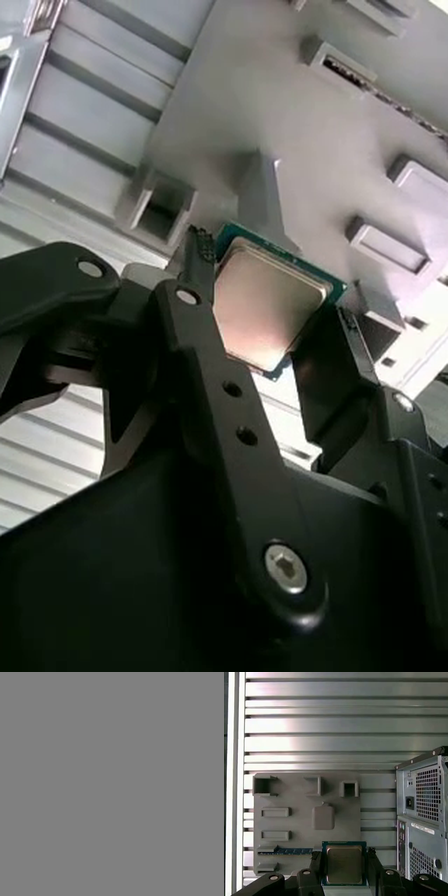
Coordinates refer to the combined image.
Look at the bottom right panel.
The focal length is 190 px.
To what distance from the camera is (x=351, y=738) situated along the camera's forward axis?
1.287 ft

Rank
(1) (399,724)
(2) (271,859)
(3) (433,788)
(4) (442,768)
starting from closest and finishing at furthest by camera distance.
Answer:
(4) (442,768), (3) (433,788), (2) (271,859), (1) (399,724)

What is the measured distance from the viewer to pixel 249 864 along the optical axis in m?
0.38

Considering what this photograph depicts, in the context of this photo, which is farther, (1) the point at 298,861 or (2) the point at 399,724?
(2) the point at 399,724

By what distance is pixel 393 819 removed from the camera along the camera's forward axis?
1.267 feet

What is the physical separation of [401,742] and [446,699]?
0.14m

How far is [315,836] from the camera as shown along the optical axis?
1.229 feet

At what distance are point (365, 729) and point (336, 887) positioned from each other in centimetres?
32.6

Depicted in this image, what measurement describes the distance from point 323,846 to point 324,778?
0.784ft

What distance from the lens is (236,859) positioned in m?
0.38

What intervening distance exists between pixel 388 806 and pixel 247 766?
0.31 meters

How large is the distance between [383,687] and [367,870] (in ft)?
1.26

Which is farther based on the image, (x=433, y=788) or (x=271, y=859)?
(x=271, y=859)

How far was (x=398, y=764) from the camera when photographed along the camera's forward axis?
392 millimetres

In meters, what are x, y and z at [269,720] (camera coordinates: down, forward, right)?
(-0.136, 0.392, -0.143)

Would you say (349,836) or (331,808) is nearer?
(331,808)

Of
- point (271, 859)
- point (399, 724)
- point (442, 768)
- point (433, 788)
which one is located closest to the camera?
point (442, 768)

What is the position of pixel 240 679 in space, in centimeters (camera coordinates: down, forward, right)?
(-22.7, 39.7, -20.7)

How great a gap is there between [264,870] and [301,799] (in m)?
0.15

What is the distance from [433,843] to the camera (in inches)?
9.41

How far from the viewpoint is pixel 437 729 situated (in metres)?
0.40

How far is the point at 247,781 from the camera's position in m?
0.39

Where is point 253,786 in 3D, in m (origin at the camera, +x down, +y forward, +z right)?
(0.006, 0.338, -0.152)
